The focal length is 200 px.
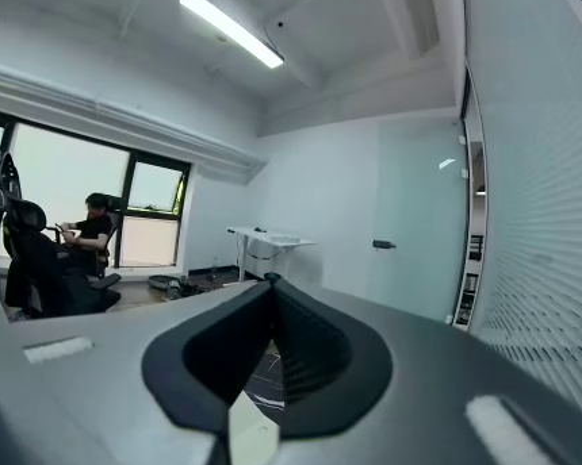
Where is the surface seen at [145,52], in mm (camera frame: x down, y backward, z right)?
(-2259, -1629, -1919)

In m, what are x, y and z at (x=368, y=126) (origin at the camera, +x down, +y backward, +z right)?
(-1.262, -2.230, 0.988)

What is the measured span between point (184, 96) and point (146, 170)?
4.120 ft

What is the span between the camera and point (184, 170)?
9.739 feet

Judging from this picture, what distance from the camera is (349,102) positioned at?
2.428 metres

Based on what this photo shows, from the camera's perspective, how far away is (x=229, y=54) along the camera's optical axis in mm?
2032

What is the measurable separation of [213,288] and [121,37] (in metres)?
3.605

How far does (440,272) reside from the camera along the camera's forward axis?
5.910 ft

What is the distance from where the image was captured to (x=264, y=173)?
335.0 centimetres

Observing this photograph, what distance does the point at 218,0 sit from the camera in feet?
3.624

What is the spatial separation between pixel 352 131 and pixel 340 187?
2.431ft

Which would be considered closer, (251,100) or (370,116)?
(370,116)

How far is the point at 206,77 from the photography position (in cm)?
240.7

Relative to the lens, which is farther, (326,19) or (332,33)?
(332,33)

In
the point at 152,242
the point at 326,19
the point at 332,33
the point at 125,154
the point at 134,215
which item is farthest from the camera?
the point at 152,242

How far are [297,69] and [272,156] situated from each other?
142.7 cm

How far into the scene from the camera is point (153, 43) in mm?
1652

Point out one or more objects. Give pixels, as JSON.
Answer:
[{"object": "window", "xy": [69, 172]}]
